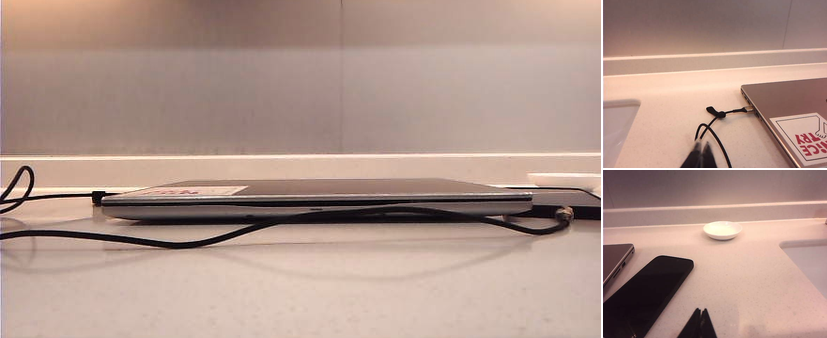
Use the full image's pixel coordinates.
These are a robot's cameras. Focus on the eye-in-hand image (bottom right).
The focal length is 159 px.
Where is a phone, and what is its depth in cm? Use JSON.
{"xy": [648, 289], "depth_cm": 23.7}
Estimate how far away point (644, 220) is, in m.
0.485
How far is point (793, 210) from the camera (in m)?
0.516
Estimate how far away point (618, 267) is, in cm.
27.8
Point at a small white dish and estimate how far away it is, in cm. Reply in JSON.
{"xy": [723, 229], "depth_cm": 44.1}
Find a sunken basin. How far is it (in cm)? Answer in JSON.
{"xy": [809, 261], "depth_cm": 31.9}
